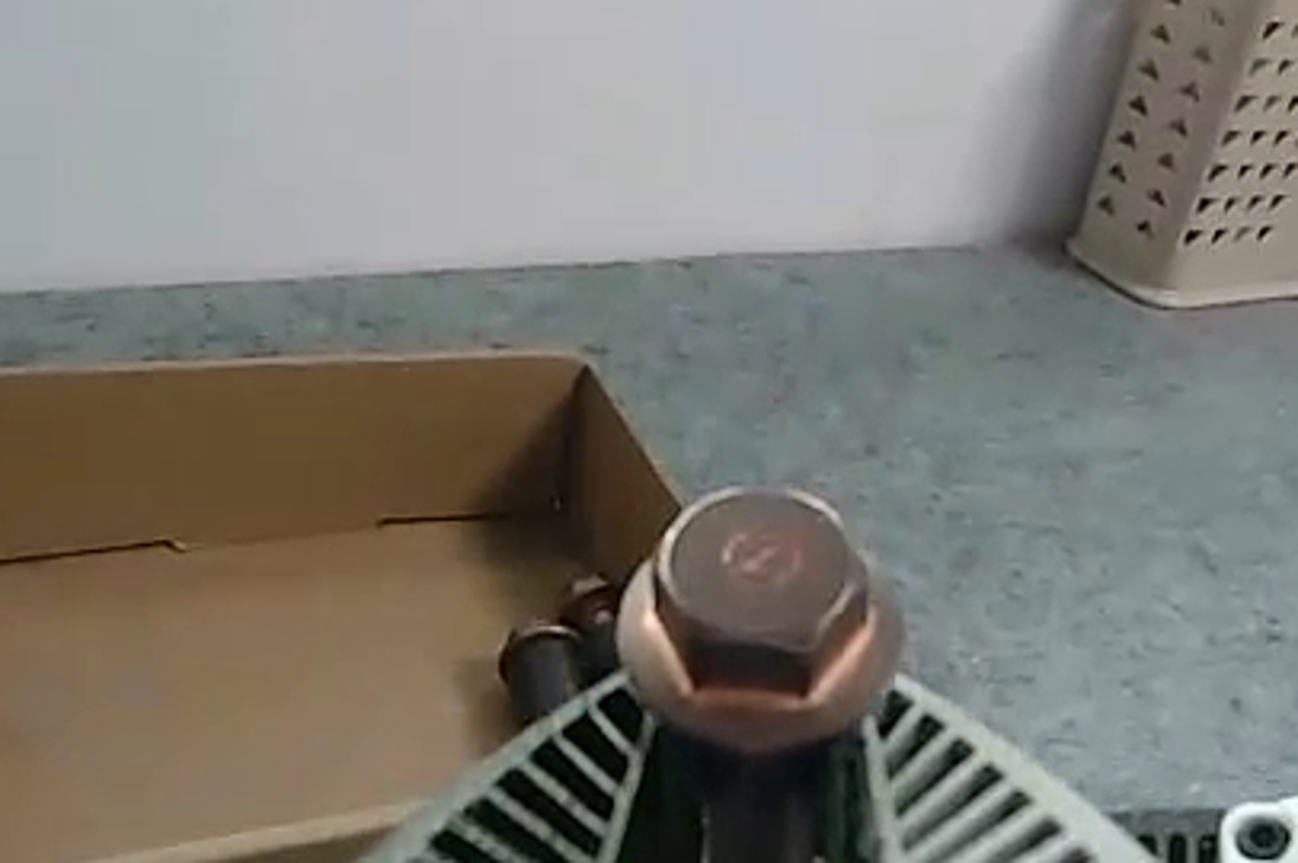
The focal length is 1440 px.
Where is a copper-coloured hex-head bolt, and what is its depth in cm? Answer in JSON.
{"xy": [759, 621], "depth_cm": 10.3}
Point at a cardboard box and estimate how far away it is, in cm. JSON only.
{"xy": [218, 596], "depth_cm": 35.8}
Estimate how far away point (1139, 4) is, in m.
0.67
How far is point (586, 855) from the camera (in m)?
0.10
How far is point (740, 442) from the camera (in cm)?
48.3
